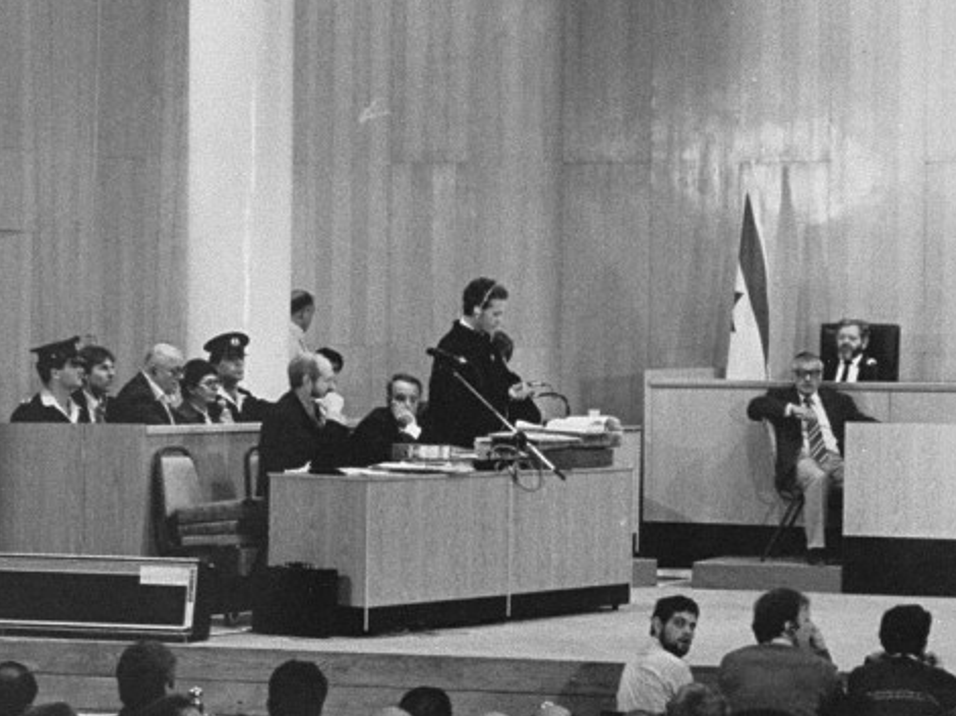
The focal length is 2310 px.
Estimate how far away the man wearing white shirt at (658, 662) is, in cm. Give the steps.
Edge pixels: (682, 593), (622, 715)
Real size ~ 39.5 cm
Apparent size = sqrt((682 - 622)**2 + (715 - 593)**2) = 136 px
Depth = focal length * real size / apparent size = 2310 * 39.5 / 136 = 670.9 cm
